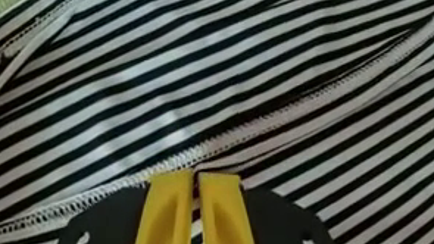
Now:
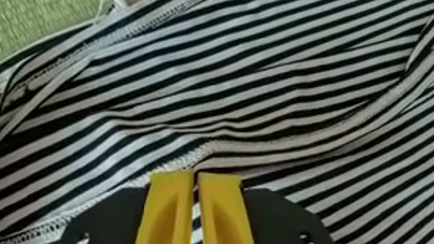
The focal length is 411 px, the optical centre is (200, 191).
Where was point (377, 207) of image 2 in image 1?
[432, 159]
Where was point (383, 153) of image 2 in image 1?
[432, 95]
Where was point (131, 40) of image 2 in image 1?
out of view
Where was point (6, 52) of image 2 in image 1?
out of view
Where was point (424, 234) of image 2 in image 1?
out of view
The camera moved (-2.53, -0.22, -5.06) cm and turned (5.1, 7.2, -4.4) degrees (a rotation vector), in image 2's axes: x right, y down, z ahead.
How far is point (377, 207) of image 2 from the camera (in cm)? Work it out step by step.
Same point in image 1: (432, 159)
Lens distortion: too large to triangulate
Depth by eye ≈ 34.3 cm
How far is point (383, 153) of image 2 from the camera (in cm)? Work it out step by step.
Same point in image 1: (432, 95)
Lens distortion: too large to triangulate
Depth by eye ≈ 35.8 cm
